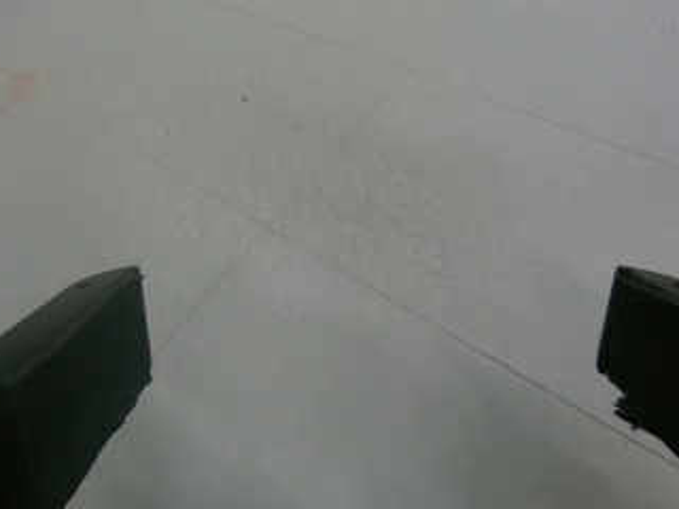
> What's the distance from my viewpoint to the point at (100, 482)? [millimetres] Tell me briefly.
It's roughly 127 mm from the lens.
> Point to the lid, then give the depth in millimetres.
I can't tell, because I don't see any lid.
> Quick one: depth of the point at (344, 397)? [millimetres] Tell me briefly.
132 mm from the camera.
